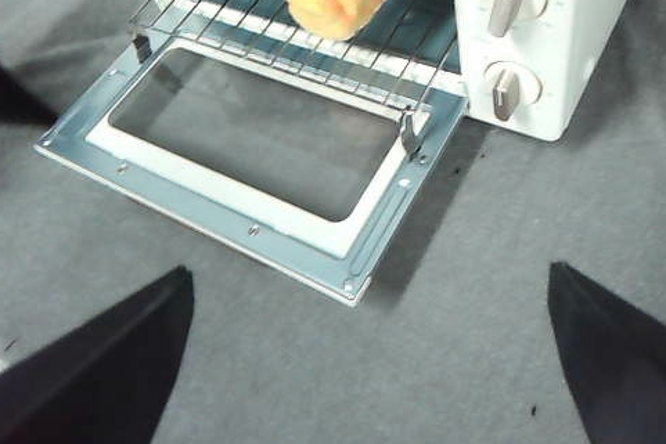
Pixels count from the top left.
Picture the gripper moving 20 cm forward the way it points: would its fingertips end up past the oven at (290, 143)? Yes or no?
no
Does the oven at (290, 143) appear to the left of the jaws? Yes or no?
yes
